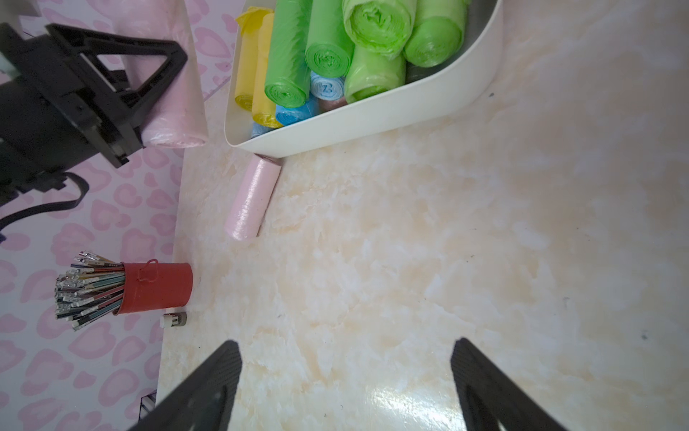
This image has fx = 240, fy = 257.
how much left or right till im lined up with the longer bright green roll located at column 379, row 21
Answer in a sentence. The side-to-side move that centers the gripper on the longer bright green roll located at column 379, row 21 is 0.027 meters to the right.
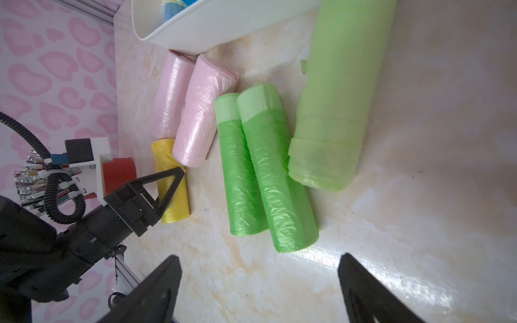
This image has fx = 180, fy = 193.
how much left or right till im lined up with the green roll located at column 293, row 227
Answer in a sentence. The side-to-side move that centers the gripper on the green roll located at column 293, row 227 is 0.031 meters to the right.
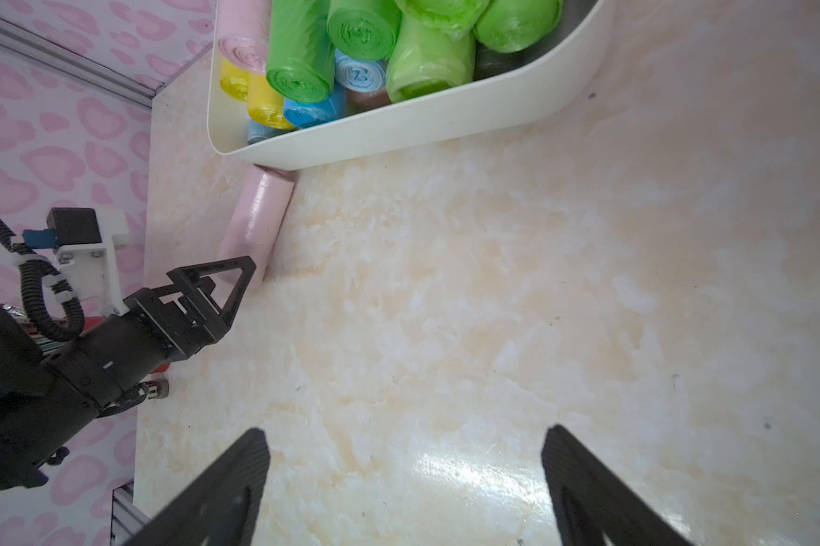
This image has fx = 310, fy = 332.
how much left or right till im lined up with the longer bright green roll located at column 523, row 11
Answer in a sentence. The side-to-side move that centers the gripper on the longer bright green roll located at column 523, row 11 is 0.063 meters to the right.
